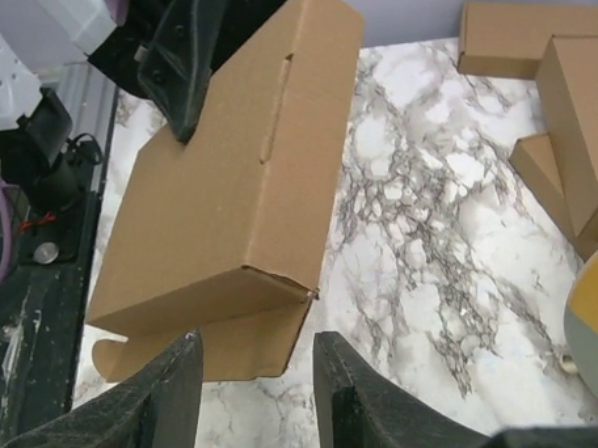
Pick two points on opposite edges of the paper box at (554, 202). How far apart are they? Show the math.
Real size ≈ 15.2 cm
Opposite edges: (524, 138), (580, 256)
Apparent size = √((580 - 524)² + (256 - 138)²) = 131 px
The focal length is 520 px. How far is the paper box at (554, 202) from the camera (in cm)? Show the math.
Depth = focal length · real size / apparent size = 520 · 15.2 / 131 = 60.3 cm
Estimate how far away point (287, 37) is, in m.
0.208
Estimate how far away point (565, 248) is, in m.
0.554
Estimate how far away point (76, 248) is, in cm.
60.4
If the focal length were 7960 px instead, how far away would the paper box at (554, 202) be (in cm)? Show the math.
Depth = focal length · real size / apparent size = 7960 · 15.2 / 131 = 923.6 cm
